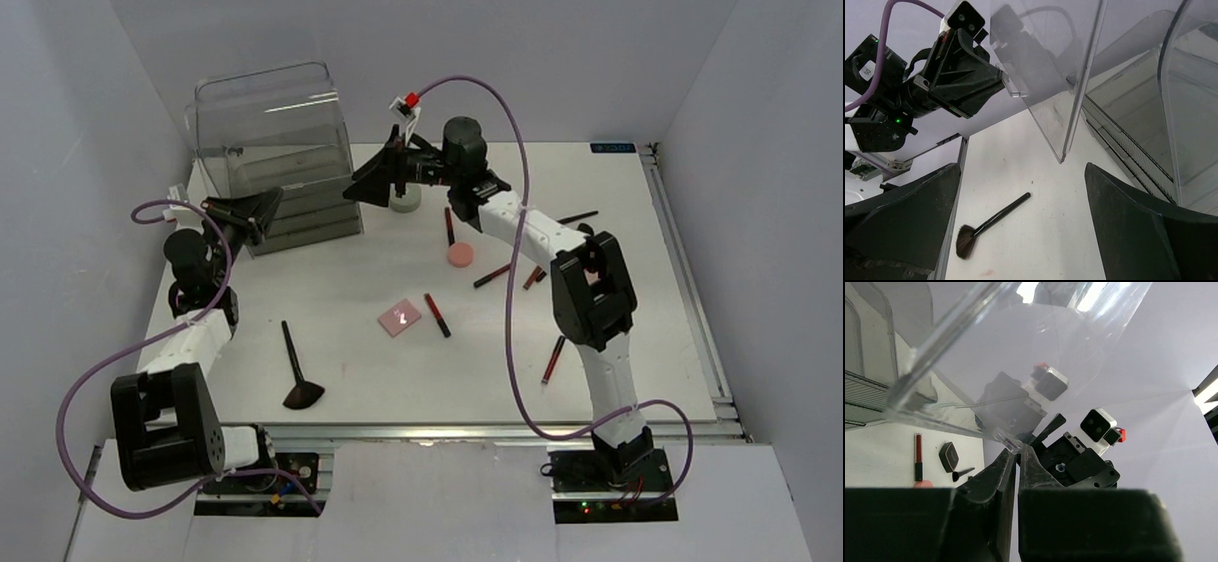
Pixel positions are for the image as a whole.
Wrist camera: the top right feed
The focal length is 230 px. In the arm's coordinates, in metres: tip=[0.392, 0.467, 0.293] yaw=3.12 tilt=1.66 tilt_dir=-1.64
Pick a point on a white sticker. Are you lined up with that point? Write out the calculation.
White sticker: pixel (866, 70)
Where the gripper would land if lowered vertically: (1111, 273)
Gap right in the picture: about -0.184 m
Gap up in the picture: about 0.165 m
Picture right, in the arm's axes = (cos(yaw), sin(yaw)) = (cos(3.12), sin(3.12)) = (-1.000, 0.022)
Picture up, in the arm's axes = (-sin(yaw), cos(yaw)) = (-0.022, -1.000)
Move = gap right * picture right + gap up * picture up = -0.184 * (-1.000, 0.022) + 0.165 * (-0.022, -1.000) = (0.180, -0.169) m
New position = tip + move = (0.392, 0.467) + (0.180, -0.169) = (0.572, 0.298) m
Distance to move = sqrt(0.180^2 + (-0.169)^2) = 0.247 m
Lined up (within 0.02 m)? 0.247 >= 0.02, so no
